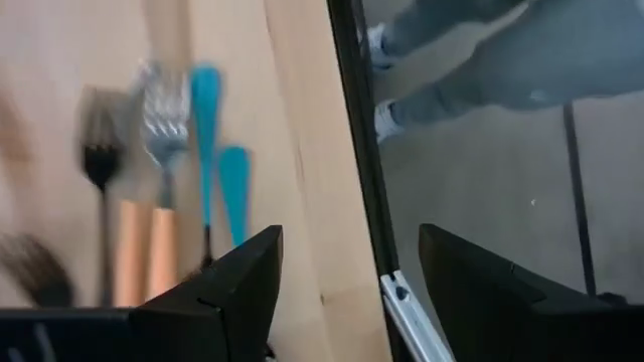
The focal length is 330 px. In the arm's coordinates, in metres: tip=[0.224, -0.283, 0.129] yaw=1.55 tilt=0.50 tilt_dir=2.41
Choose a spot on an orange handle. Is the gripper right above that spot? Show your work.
Orange handle: pixel (162, 276)
Where the gripper would land: (272, 212)
Offset right in the image: about -0.076 m
Offset up in the image: about -0.040 m
Image right, in the arm's axes = (cos(yaw), sin(yaw)) = (cos(1.55), sin(1.55)) = (0.021, 1.000)
Image up, in the arm's axes = (-sin(yaw), cos(yaw)) = (-1.000, 0.021)
Move = offset right * image right + offset up * image up = -0.076 * (0.021, 1.000) + (-0.040) * (-1.000, 0.021) = (0.038, -0.077) m
Goal = tip + move = (0.224, -0.283) + (0.038, -0.077) = (0.262, -0.360) m
Distance to move = sqrt(0.038^2 + (-0.077)^2) = 0.086 m
Lined up (within 0.02 m)? 0.086 >= 0.02, so no
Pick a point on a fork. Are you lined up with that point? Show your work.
Fork: pixel (30, 262)
Where the gripper would land: (272, 212)
Offset right in the image: about -0.152 m
Offset up in the image: about -0.028 m
Image right, in the arm's axes = (cos(yaw), sin(yaw)) = (cos(1.55), sin(1.55)) = (0.021, 1.000)
Image up, in the arm's axes = (-sin(yaw), cos(yaw)) = (-1.000, 0.021)
Move = offset right * image right + offset up * image up = -0.152 * (0.021, 1.000) + (-0.028) * (-1.000, 0.021) = (0.025, -0.153) m
Goal = tip + move = (0.224, -0.283) + (0.025, -0.153) = (0.249, -0.436) m
Distance to move = sqrt(0.025^2 + (-0.153)^2) = 0.155 m
Lined up (within 0.02 m)? 0.155 >= 0.02, so no
